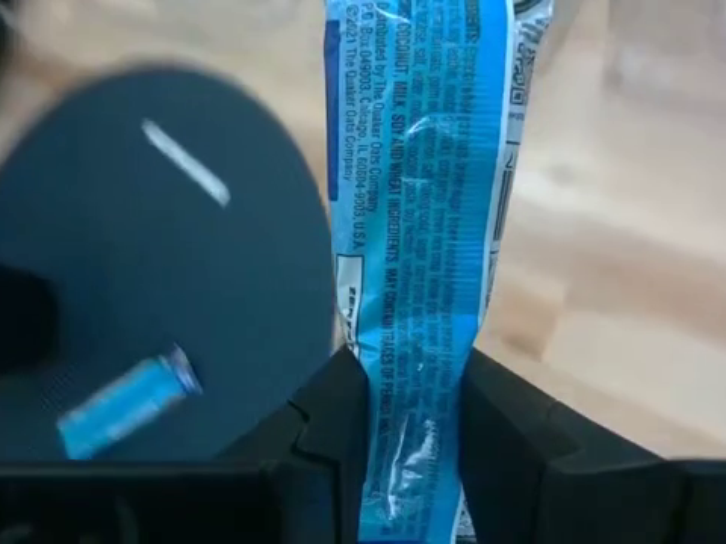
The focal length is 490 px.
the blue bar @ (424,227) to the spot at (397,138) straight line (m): 0.015
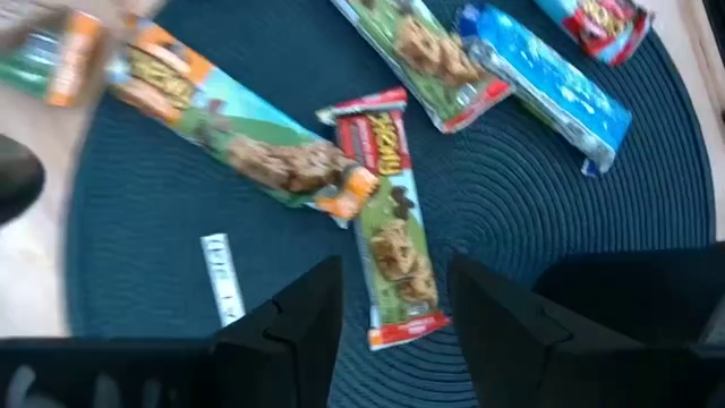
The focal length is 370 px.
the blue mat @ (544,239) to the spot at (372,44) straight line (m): 0.146
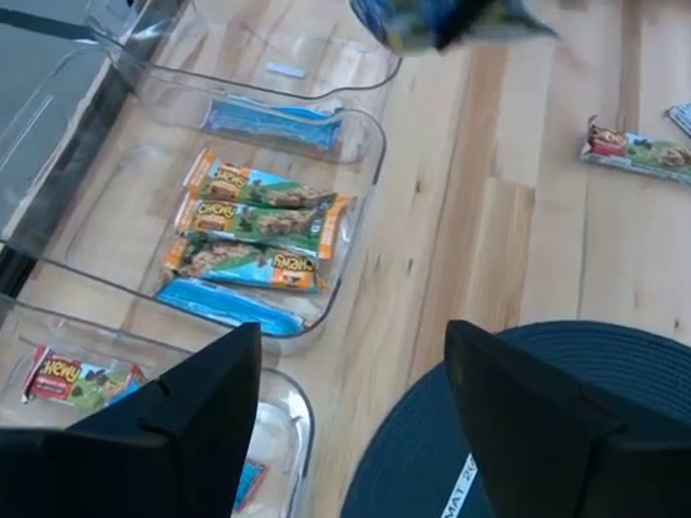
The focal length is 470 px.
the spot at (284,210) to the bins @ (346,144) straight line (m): 0.106
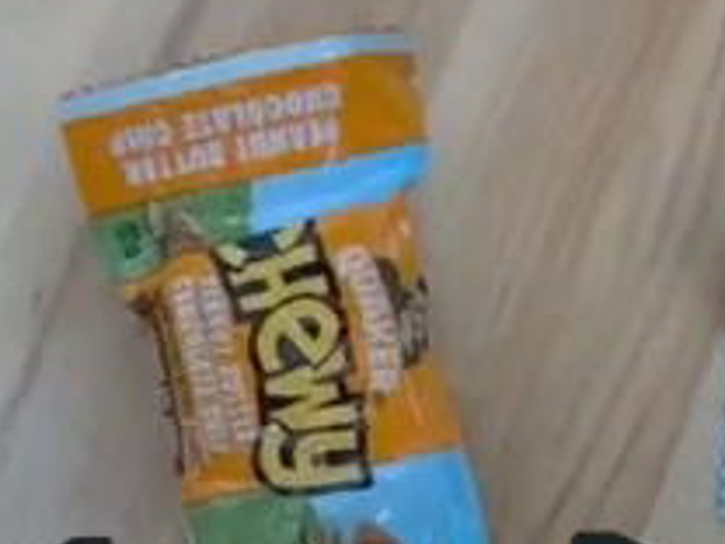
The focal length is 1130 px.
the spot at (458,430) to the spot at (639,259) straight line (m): 0.035
